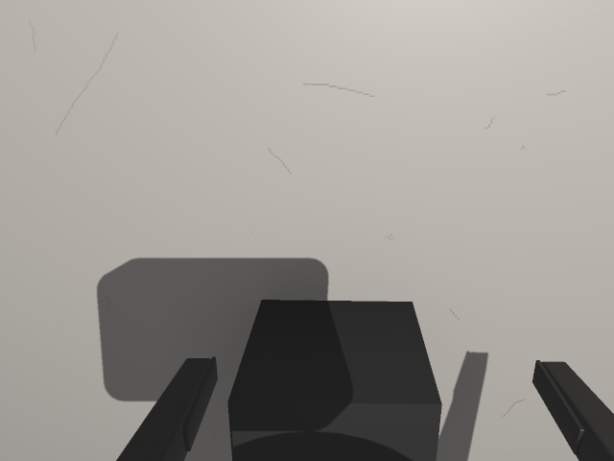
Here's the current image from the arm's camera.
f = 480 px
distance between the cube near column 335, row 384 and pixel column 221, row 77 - 9.4 cm
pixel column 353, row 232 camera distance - 15.9 cm
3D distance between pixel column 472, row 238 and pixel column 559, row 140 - 4.1 cm
